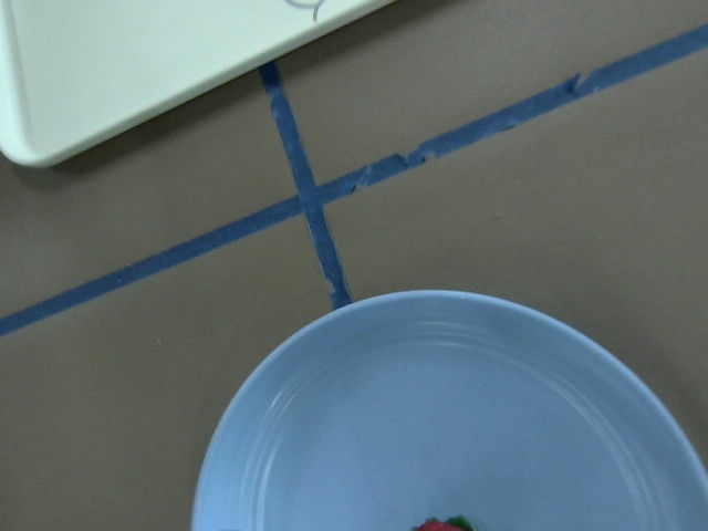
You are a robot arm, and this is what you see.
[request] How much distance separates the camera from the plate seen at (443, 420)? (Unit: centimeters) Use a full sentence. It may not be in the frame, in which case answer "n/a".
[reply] The distance between the lens and the plate seen at (443, 420) is 21.6 centimeters.
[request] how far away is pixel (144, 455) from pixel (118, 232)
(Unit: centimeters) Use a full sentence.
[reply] The 3D distance between pixel (118, 232) and pixel (144, 455) comes to 11.6 centimeters.
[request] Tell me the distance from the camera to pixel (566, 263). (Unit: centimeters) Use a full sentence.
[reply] The camera's distance to pixel (566, 263) comes out to 21.5 centimeters.
